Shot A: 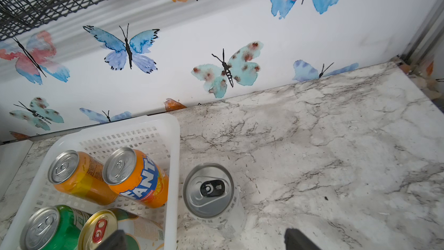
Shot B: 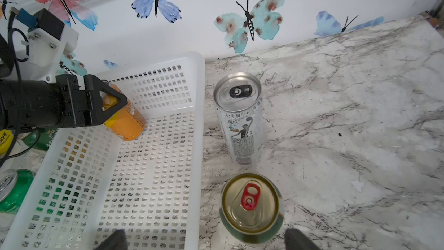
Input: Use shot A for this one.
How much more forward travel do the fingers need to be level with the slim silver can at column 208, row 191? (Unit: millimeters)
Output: 74
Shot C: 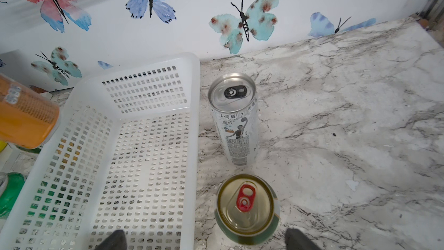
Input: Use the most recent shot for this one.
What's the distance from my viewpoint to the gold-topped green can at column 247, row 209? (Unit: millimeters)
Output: 165
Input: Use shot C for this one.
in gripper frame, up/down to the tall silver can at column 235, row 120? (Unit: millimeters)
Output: up by 20
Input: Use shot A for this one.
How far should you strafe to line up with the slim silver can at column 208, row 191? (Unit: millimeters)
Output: right by 7
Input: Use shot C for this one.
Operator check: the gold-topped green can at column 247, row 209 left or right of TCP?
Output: right
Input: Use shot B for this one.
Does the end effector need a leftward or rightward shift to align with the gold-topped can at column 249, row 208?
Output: right
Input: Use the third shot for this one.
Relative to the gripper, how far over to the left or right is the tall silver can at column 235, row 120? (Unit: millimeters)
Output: right by 35
